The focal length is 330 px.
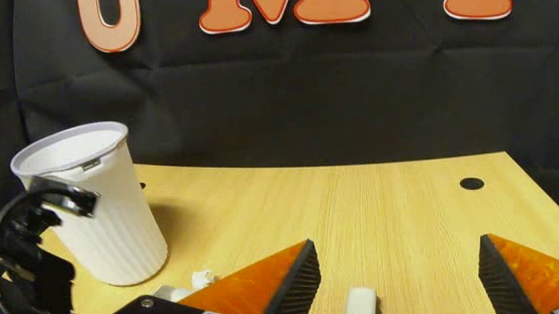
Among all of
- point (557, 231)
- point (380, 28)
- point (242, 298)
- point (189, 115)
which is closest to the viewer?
point (242, 298)

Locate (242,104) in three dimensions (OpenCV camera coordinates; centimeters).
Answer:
(-8.3, -12.3, 68.9)

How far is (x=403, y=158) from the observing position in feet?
2.24

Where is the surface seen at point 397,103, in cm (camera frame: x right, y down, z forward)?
(24.0, -12.3, 61.8)

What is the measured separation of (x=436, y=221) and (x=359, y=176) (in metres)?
0.22

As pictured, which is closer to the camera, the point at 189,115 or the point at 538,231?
the point at 538,231

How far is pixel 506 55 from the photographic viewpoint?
19.98 inches

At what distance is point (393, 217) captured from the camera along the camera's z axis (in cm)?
51.6

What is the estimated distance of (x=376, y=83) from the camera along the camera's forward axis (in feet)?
1.98

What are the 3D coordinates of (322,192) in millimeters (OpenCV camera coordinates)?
(82, 78, 625)

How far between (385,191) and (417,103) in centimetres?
21.8

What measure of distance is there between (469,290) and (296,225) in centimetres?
29.6

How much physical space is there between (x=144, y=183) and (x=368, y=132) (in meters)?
0.54

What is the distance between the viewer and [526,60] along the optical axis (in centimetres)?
50.0

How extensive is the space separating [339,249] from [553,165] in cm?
60.8

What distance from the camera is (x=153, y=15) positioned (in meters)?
0.63

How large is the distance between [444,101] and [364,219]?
12.87 inches

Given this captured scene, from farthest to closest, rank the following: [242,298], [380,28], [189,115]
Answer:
1. [189,115]
2. [380,28]
3. [242,298]

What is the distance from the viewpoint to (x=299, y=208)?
1.932 feet

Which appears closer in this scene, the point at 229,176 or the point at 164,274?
the point at 164,274

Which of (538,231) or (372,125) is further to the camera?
(372,125)

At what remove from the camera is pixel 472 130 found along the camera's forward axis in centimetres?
61.5

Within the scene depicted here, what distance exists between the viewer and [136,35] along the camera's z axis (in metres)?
0.65
